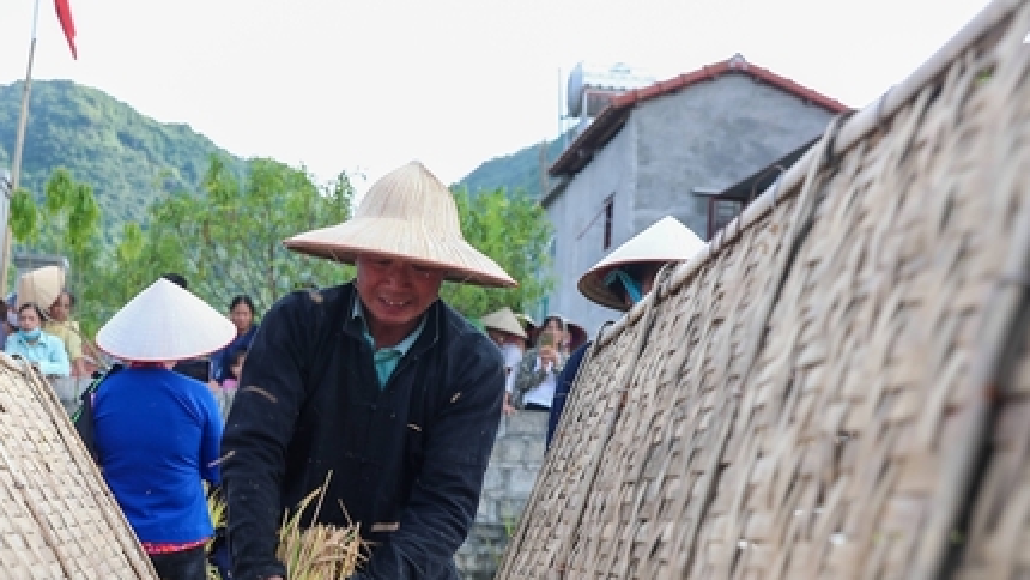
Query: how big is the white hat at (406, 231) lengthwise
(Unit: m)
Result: I'd put the white hat at (406, 231) at 0.46m.
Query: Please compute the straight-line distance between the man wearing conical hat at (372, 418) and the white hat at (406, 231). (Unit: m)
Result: About 0.38m apart.
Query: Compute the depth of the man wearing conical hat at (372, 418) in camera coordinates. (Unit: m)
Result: The man wearing conical hat at (372, 418) sits about 2.67m away.
